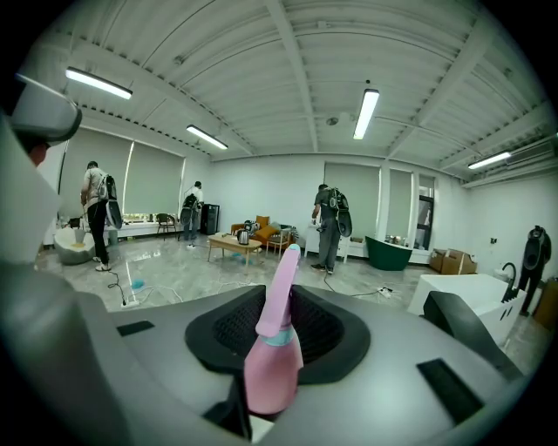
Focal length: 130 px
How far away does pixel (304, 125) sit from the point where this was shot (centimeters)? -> About 234.5 cm from the camera.
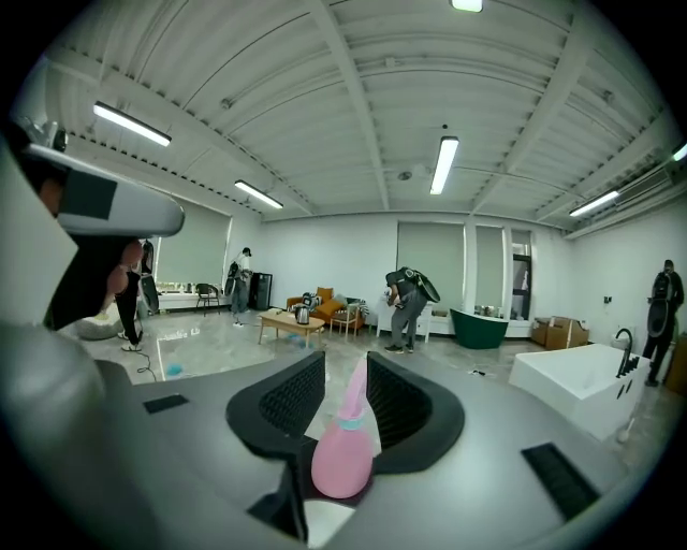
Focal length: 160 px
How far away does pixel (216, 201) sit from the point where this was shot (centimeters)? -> About 321.5 cm from the camera.
